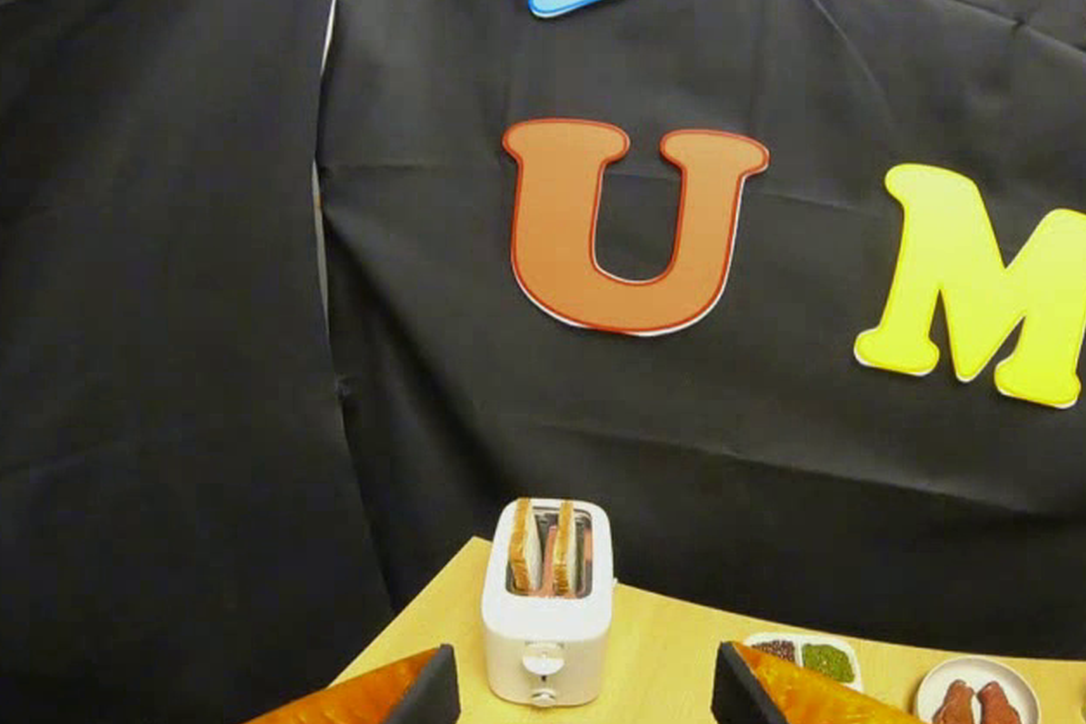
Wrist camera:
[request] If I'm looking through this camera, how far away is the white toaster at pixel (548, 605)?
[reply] Depth: 0.441 m.
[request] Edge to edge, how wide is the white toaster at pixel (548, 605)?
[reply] About 0.113 m.
